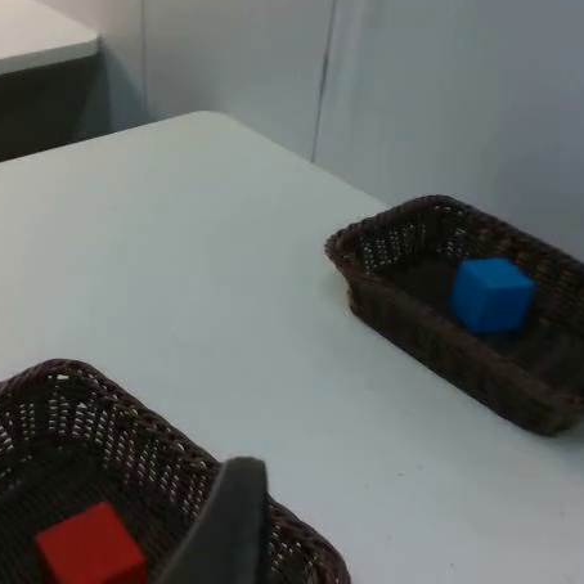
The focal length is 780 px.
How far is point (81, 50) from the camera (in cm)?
131.2
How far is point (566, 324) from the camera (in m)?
0.75
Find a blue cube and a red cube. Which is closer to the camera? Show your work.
Blue cube: at (492, 295), depth ≈ 70.3 cm
Red cube: at (89, 548), depth ≈ 47.0 cm
Compare the depths: 47.0 < 70.3
Answer: red cube
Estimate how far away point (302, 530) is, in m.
0.49
